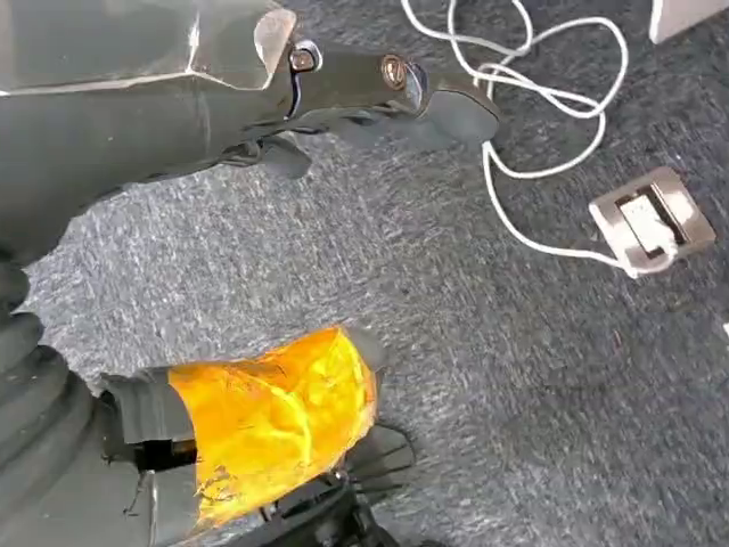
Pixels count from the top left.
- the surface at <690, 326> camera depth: 58.8 cm.
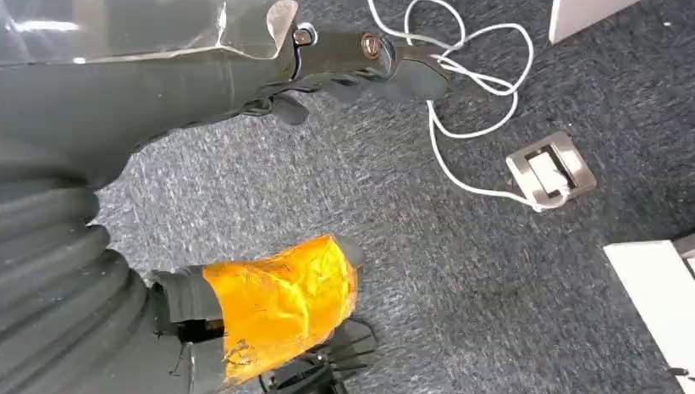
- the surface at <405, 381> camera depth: 63.1 cm.
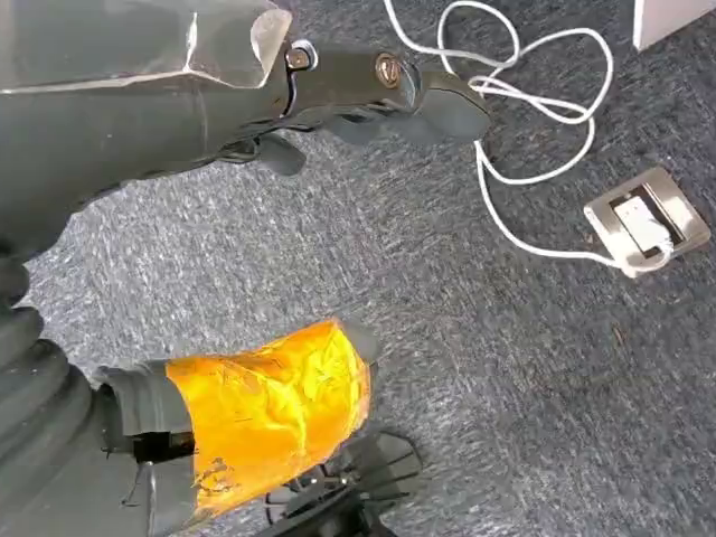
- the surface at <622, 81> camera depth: 63.6 cm.
